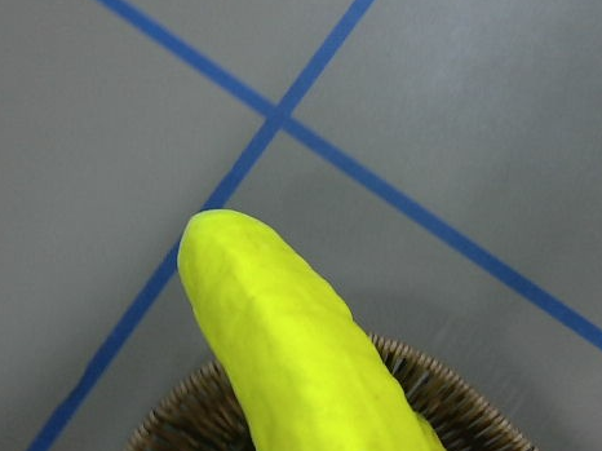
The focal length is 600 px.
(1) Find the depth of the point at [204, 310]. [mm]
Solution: Looks like 187 millimeters.
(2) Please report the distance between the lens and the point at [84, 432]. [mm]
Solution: Roughly 342 millimeters.
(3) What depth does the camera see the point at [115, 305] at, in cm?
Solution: Approximately 35.2 centimeters.
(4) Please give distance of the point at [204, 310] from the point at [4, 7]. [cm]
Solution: I'd say 29.4 centimeters.
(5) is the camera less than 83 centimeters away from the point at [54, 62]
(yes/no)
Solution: yes
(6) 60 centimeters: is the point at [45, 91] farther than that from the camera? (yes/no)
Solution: no
